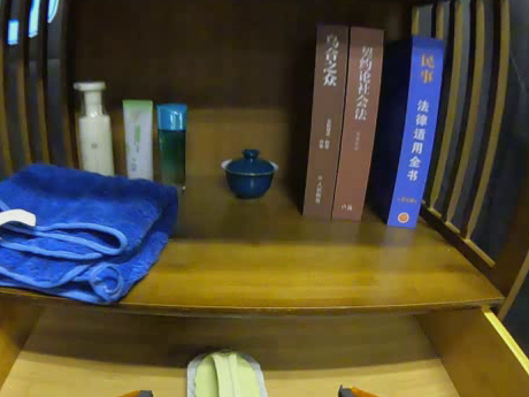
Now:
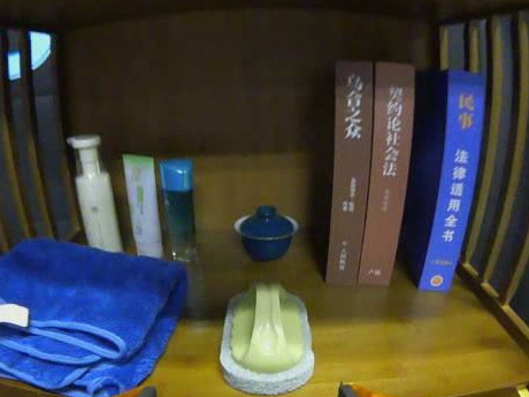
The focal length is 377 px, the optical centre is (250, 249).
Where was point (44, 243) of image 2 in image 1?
[48, 167]
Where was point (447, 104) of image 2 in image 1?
[411, 62]
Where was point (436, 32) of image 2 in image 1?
[409, 12]
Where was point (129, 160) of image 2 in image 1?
[129, 104]
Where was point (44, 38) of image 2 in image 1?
[58, 2]
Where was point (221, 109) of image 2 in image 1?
[213, 68]
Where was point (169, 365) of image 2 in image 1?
[162, 270]
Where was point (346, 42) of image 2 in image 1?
[328, 15]
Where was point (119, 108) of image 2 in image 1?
[121, 63]
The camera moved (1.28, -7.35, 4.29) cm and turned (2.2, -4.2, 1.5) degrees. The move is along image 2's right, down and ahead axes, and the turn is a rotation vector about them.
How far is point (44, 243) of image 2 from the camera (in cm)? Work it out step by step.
In image 1: (48, 167)
Lens distortion: too large to triangulate
Estimated depth ≈ 33.9 cm
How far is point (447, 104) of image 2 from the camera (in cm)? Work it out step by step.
In image 1: (411, 62)
Lens distortion: too large to triangulate
Estimated depth ≈ 29.3 cm
